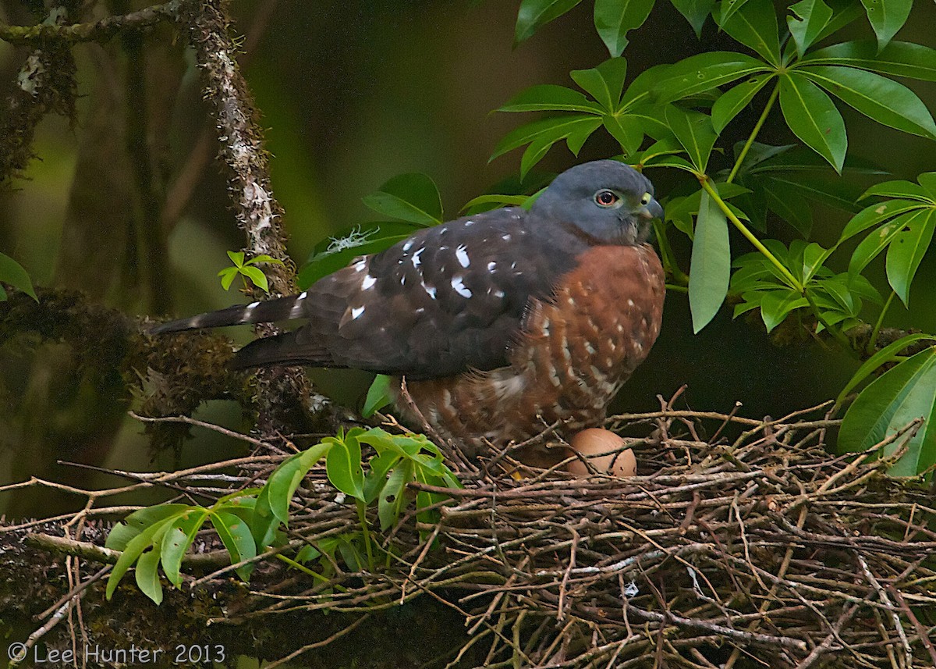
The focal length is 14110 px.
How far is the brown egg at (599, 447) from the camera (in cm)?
790.7
